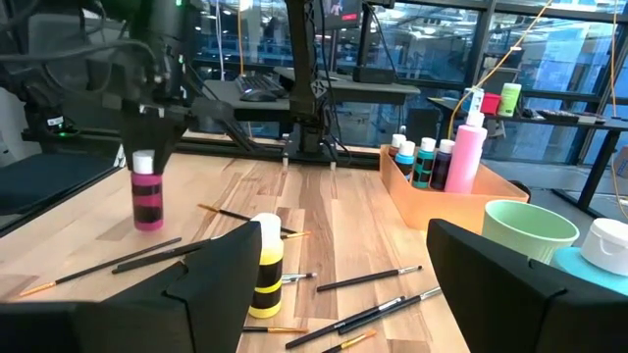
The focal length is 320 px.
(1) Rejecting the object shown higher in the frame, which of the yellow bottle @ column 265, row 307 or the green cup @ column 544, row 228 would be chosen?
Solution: the yellow bottle
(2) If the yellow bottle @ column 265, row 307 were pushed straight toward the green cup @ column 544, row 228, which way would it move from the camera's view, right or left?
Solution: right
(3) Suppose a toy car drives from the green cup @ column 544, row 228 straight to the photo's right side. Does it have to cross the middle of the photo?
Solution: no
